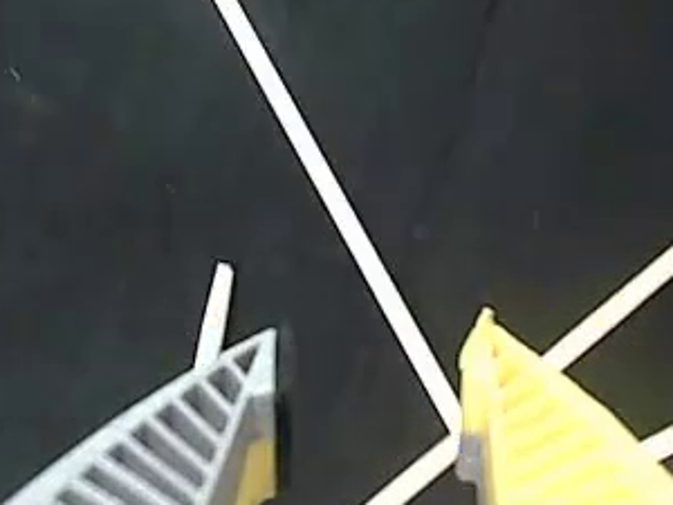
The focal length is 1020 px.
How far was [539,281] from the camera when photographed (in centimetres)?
28.4

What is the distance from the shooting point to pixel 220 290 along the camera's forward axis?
285 mm

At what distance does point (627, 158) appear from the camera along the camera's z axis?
285 mm

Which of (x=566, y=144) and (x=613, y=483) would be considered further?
(x=566, y=144)

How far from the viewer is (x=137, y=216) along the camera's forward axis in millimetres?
287

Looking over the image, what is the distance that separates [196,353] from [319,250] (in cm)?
4.5

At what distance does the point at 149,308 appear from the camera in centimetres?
28.6

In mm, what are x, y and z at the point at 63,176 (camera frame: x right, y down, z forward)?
(-77, -22, 288)

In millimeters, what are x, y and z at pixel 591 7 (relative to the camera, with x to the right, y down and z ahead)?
(73, -70, 287)

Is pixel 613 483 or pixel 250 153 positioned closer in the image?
pixel 613 483

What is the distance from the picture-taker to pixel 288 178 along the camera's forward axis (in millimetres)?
287

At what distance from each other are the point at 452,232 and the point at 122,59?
0.348 ft

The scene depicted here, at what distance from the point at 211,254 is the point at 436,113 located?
2.94 inches

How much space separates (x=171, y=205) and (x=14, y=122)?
0.051 meters

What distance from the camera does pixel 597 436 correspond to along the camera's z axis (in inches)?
4.42

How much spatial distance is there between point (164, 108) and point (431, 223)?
0.082 metres

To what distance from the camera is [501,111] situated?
0.938ft

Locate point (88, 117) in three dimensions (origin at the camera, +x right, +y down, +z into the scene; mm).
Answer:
(-71, -38, 289)

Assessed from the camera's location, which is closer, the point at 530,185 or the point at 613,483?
the point at 613,483

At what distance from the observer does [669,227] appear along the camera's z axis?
284 millimetres

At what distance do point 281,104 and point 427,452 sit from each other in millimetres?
105
